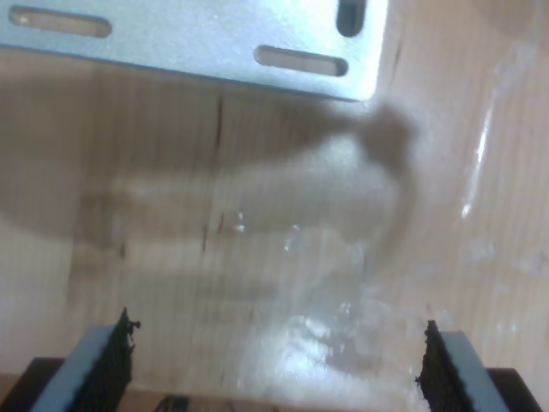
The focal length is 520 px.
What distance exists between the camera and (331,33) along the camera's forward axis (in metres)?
0.172

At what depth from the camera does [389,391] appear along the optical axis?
0.196 m

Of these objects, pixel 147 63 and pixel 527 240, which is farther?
pixel 527 240

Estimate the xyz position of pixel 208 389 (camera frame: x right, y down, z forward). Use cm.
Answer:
(-2.6, 6.6, 18.8)

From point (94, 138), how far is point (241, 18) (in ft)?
0.204

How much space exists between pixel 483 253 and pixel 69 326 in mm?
149

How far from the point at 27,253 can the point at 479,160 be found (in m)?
0.160

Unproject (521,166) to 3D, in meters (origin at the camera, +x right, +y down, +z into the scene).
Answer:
(0.087, -0.014, 0.190)

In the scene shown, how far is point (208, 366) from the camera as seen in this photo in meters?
0.187

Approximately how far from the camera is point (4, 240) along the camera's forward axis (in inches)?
6.91

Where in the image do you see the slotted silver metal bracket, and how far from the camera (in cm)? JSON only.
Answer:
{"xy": [206, 44], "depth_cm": 16.9}

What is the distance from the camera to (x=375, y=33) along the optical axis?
173mm

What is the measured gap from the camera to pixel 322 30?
0.171 m

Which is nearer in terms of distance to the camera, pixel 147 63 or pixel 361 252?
pixel 147 63

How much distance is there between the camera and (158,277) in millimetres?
182

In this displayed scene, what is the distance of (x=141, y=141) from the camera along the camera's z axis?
0.175m
